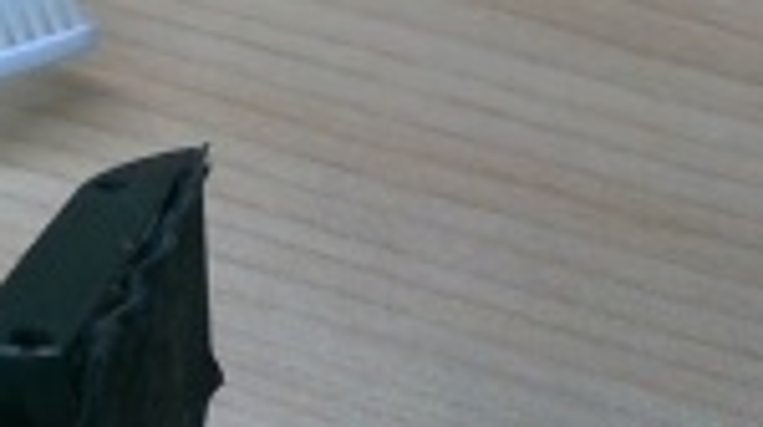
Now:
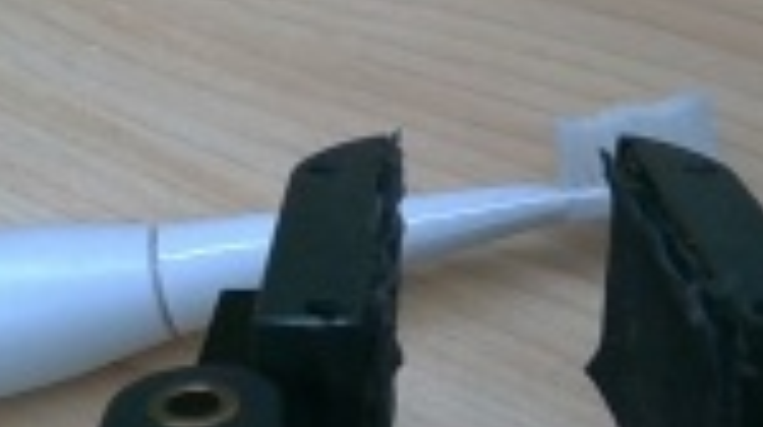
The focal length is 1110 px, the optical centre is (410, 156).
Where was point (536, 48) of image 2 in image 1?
out of view
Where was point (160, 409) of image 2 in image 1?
on the gripper
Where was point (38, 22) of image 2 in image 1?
out of view
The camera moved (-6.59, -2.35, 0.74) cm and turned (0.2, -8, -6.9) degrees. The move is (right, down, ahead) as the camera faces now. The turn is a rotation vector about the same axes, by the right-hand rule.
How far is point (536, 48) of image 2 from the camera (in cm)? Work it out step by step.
Match in image 1: out of view, so can't triangulate
Depth ≈ 19.1 cm
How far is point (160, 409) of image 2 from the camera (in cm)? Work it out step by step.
Match in image 1: it moves with the camera, so can't triangulate
Depth ≈ 7.0 cm
